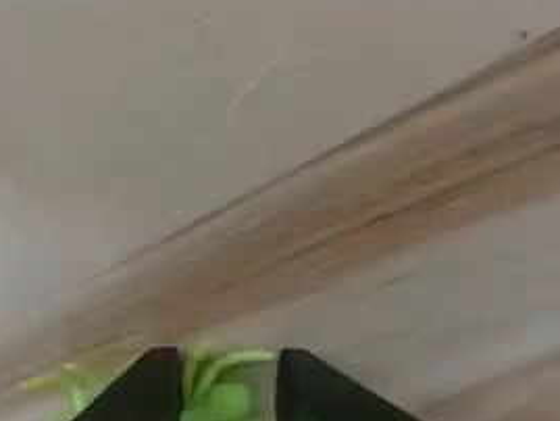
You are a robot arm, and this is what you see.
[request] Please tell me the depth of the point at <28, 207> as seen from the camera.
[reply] Around 94 mm.
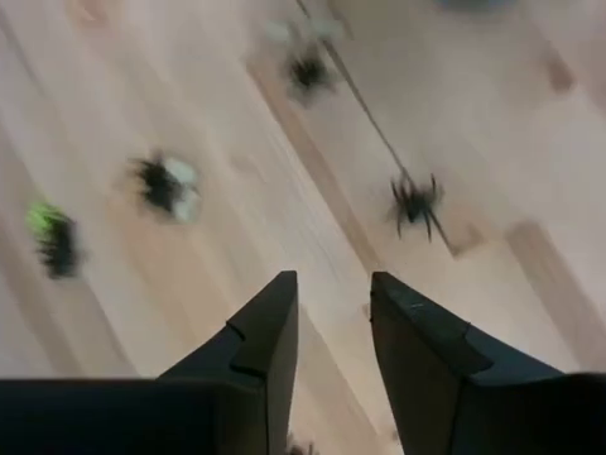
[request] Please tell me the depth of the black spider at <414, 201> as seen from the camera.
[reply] Around 212 mm.
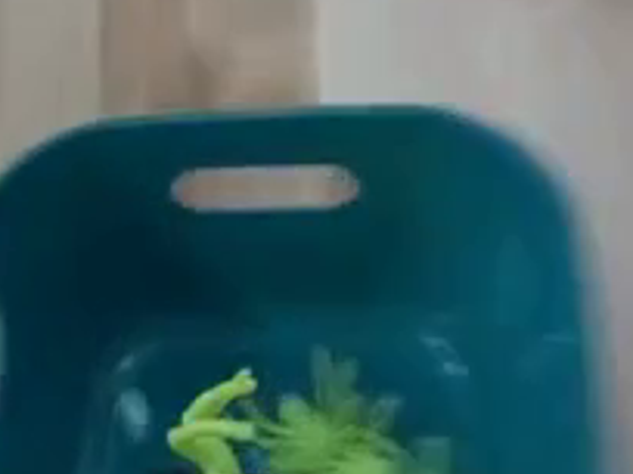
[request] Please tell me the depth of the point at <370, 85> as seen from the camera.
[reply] Around 263 mm.
